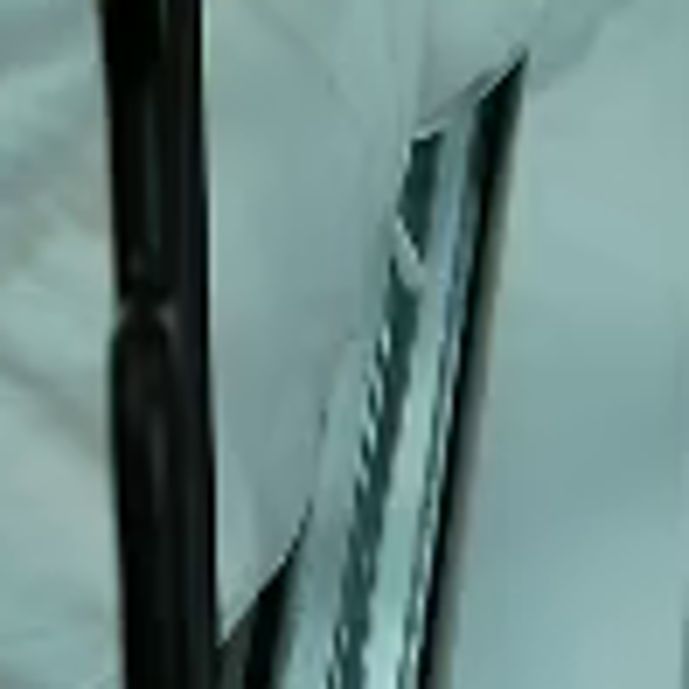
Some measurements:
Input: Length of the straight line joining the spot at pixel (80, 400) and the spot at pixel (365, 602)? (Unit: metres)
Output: 0.091
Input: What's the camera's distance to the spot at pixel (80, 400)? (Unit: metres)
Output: 0.368
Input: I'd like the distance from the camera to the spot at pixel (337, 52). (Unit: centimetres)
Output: 43.0
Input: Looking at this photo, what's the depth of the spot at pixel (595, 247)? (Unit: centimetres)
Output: 46.8
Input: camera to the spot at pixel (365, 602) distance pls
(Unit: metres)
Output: 0.409
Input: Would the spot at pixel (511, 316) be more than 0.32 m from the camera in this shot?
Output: Yes.
